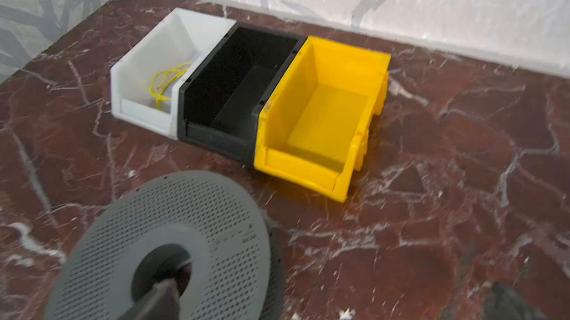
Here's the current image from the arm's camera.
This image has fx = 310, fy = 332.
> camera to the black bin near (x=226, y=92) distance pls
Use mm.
~469 mm.
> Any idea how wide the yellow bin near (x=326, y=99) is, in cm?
~12.3 cm.
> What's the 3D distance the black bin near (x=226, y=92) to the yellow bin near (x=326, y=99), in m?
~0.153 m.
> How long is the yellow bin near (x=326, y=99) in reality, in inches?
~7.3 in.
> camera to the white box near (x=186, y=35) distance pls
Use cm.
~52.5 cm.
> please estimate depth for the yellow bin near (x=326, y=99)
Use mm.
~463 mm.
